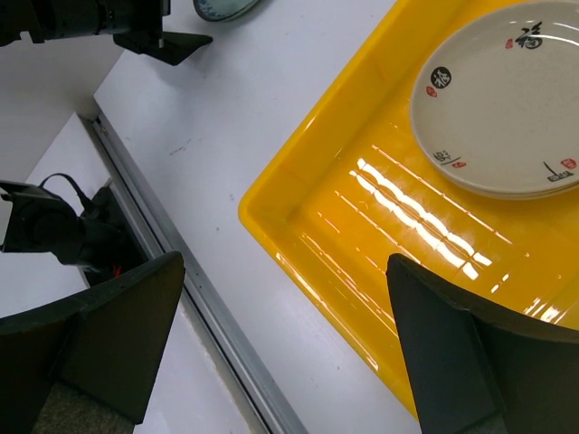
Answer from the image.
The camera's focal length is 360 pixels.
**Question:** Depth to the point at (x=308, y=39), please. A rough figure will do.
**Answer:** Maybe 0.41 m.

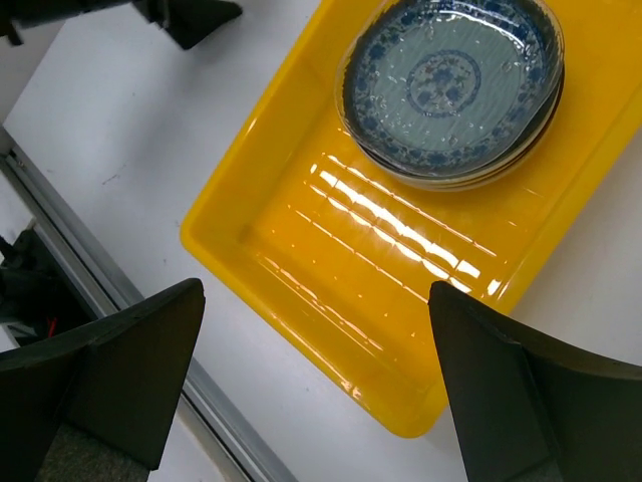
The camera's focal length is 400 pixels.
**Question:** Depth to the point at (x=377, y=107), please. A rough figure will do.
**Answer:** Maybe 0.30 m.

